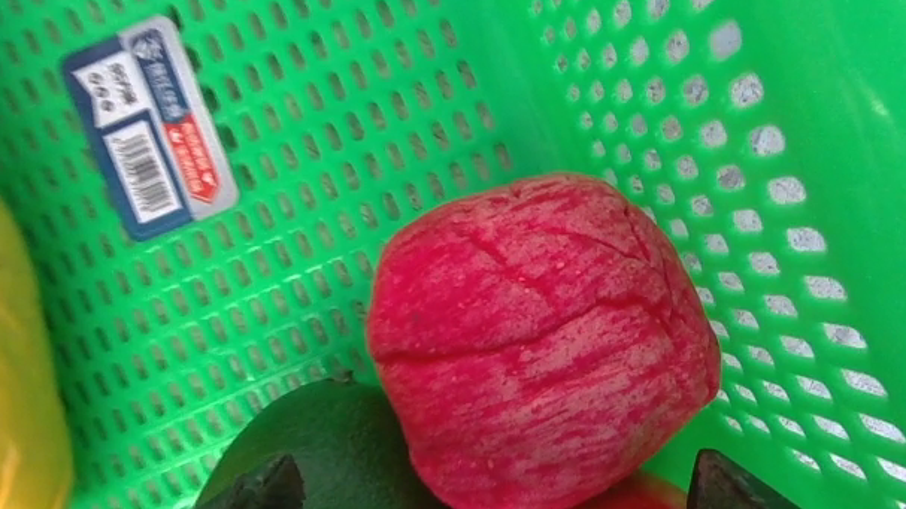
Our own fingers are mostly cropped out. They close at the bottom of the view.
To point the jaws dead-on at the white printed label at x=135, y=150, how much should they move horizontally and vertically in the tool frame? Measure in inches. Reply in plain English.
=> About 3.9 in left and 1.3 in up.
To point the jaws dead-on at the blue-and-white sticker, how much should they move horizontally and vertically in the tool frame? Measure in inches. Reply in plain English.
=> About 3.9 in left and 1.9 in up.
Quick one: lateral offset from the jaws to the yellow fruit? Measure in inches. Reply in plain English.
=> 4.6 in left.
